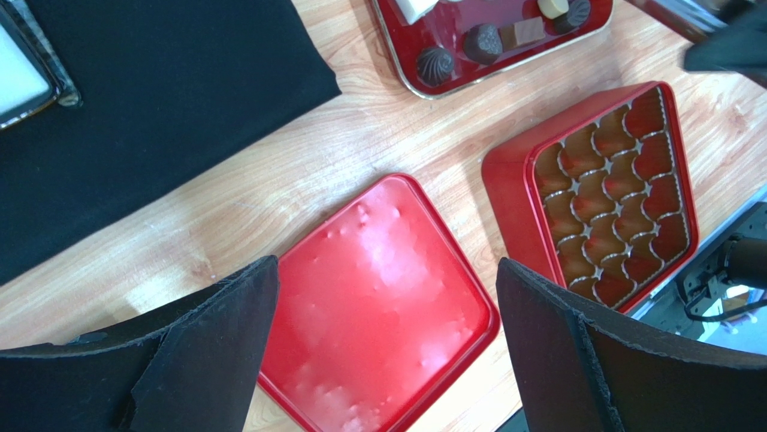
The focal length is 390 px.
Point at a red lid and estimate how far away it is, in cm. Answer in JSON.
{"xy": [384, 326], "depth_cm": 32.4}
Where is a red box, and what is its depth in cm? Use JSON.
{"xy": [587, 177], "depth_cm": 34.5}
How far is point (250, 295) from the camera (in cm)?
11.8
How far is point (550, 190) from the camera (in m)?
0.332
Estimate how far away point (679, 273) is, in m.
0.481
